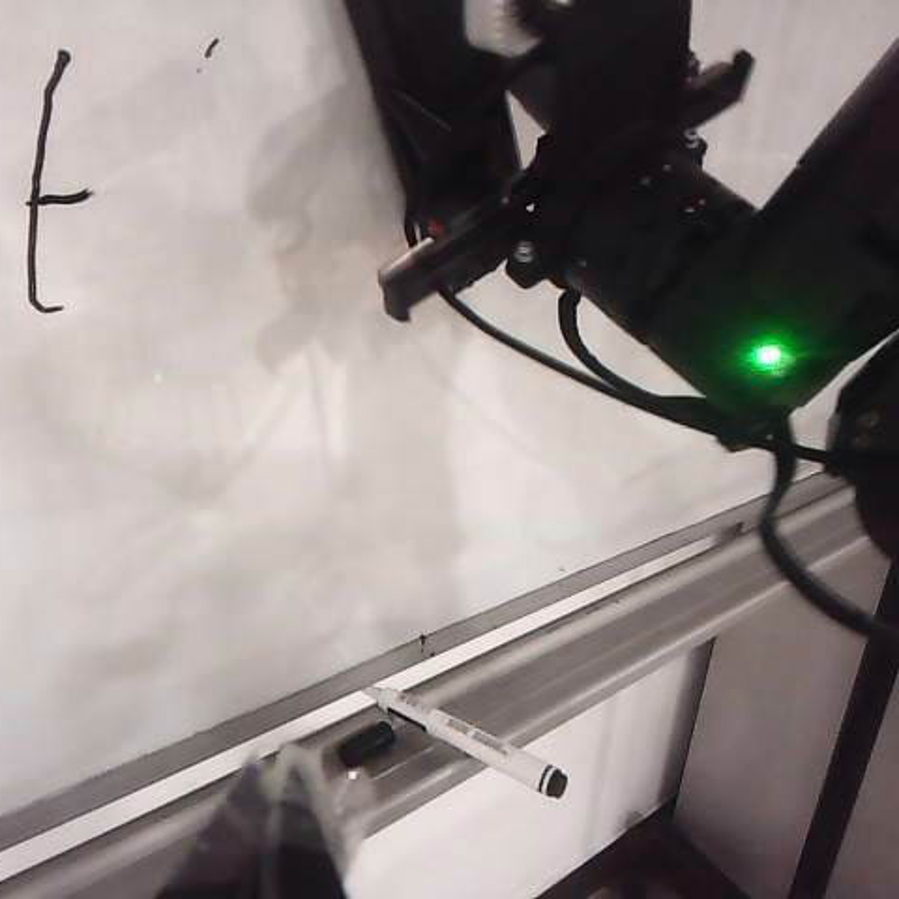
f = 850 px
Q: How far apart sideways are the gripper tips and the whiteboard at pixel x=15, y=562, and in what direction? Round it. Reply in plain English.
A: To line the gripper up with the whiteboard at pixel x=15, y=562, it needs to move 13 centimetres left.
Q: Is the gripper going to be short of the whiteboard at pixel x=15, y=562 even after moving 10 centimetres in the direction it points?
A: Yes.
